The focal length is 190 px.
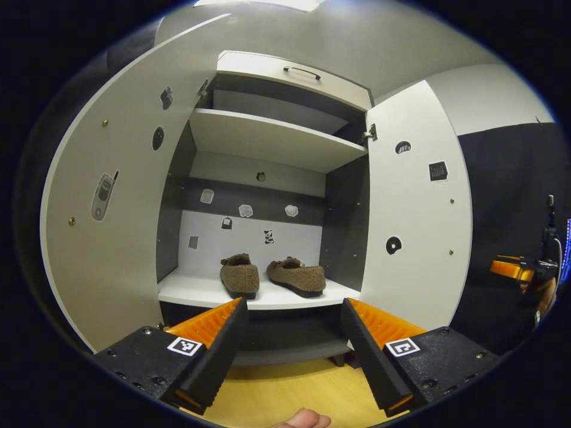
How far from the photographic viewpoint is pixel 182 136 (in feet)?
1.195

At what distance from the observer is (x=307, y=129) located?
1.368 ft

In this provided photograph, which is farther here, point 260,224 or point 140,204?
point 260,224

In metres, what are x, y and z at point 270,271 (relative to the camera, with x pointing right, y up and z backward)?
(-0.042, -0.184, -0.514)

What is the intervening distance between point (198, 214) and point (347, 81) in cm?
68.9

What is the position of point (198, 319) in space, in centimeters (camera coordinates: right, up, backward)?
(-5.8, -7.7, -9.6)

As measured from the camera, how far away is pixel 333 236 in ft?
1.922

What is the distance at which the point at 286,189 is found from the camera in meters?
0.637

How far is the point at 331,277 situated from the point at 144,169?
0.575 meters

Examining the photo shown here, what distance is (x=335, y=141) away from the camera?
1.444ft

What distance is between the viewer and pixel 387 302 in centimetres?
30.9

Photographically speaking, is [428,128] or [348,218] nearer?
[428,128]

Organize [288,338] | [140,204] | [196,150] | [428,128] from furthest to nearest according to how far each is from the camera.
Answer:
1. [196,150]
2. [288,338]
3. [428,128]
4. [140,204]

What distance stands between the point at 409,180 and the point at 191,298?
0.496 meters

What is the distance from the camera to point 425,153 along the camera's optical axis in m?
0.273

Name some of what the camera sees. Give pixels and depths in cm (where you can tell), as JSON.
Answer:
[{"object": "wood floor", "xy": [284, 393]}, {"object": "shoe cabinet", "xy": [272, 178], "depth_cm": 62.3}]

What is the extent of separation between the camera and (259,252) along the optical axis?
0.608m

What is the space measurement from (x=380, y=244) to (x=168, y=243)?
1.663 ft
